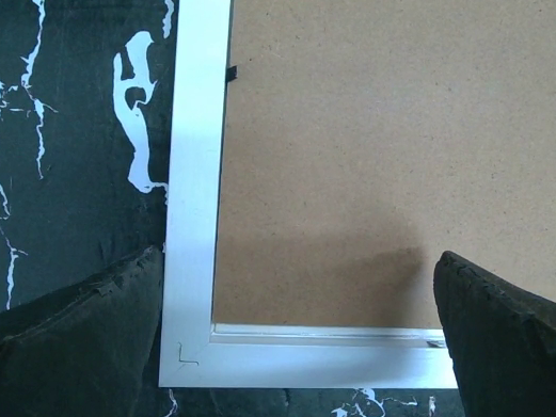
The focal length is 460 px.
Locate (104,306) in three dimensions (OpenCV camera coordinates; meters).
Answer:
(-0.039, 0.022, 0.106)

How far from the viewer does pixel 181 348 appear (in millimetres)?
157

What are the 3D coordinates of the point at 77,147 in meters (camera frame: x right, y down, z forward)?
(-0.065, -0.020, 0.153)

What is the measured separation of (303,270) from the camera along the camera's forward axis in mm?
161

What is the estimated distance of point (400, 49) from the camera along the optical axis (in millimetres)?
151

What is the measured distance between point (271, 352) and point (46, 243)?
0.272 feet

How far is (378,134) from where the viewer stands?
0.155 metres

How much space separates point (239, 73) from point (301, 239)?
59mm

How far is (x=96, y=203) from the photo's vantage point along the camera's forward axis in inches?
6.13

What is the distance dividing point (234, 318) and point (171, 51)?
0.302ft

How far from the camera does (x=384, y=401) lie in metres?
0.173

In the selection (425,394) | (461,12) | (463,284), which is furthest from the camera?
(425,394)

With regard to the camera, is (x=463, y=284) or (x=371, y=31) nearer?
(x=463, y=284)

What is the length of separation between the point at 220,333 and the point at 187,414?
0.108ft

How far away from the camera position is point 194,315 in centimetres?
15.6

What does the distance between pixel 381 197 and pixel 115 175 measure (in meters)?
0.089

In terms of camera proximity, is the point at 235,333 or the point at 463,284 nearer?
the point at 463,284

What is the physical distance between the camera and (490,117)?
0.152 meters

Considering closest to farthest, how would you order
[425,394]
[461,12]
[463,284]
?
[463,284] < [461,12] < [425,394]

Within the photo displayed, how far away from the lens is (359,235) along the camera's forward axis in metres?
0.160

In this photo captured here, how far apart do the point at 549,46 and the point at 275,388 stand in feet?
0.497

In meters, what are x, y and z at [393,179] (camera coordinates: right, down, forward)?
(0.040, -0.010, 0.157)
